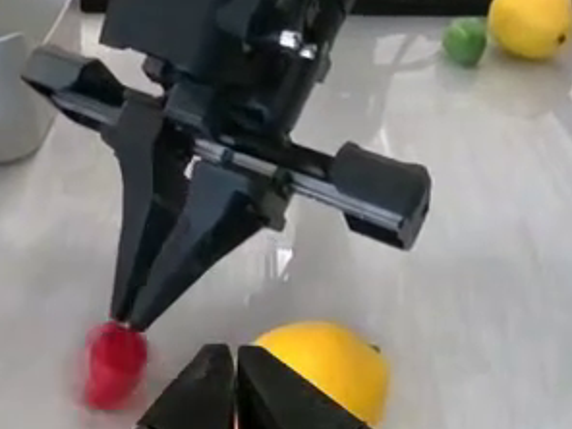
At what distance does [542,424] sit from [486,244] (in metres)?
0.110

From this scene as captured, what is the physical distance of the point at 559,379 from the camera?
10.94 inches

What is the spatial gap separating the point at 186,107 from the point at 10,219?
153 mm

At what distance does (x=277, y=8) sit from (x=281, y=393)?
0.166 meters

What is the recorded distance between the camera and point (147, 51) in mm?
213

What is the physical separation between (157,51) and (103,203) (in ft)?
0.521

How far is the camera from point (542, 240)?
352 mm

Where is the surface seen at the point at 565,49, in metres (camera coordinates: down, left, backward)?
(-0.128, -0.215, -0.544)

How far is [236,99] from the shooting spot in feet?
0.794

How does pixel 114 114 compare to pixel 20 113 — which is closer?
pixel 114 114

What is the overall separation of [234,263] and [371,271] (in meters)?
0.068

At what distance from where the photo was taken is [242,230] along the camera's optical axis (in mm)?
260

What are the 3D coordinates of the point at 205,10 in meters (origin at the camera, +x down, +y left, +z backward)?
(-0.066, 0.027, -0.206)

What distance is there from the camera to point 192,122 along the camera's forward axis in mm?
242

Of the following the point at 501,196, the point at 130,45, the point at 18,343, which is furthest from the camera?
the point at 501,196

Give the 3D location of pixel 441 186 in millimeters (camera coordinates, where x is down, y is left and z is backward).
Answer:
(-15, -88, -386)

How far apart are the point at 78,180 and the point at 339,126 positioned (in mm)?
176

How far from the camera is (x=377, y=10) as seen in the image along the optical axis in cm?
58.6

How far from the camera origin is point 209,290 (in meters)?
0.302

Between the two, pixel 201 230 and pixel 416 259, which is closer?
pixel 201 230

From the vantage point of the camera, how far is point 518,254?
0.342 metres

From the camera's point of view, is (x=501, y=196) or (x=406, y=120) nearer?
(x=501, y=196)

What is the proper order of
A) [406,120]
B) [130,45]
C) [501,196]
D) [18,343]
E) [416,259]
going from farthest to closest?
[406,120]
[501,196]
[416,259]
[18,343]
[130,45]
